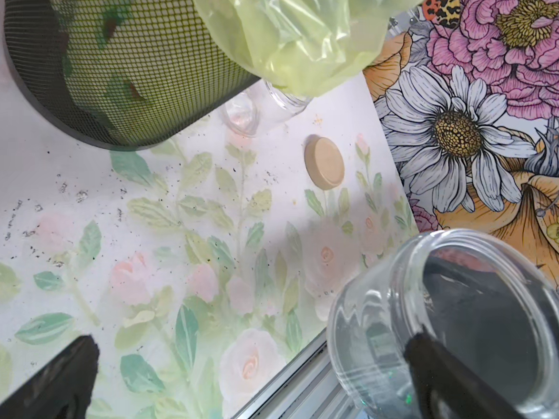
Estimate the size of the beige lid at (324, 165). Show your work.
Actual span ≈ 8.1 cm
Edges: (318, 138), (331, 189)
Span in the image = √((331 − 318)² + (189 − 138)²) = 53 px
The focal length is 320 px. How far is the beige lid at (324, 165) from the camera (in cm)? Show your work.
Depth = focal length × actual span / span in the image = 320 × 8.1 / 53 = 48.9 cm
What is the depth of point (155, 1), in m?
0.160
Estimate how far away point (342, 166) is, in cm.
55.4
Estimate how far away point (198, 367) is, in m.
0.316
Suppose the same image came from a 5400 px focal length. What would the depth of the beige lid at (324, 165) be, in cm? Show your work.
Depth = focal length × actual span / span in the image = 5400 × 8.1 / 53 = 825.3 cm
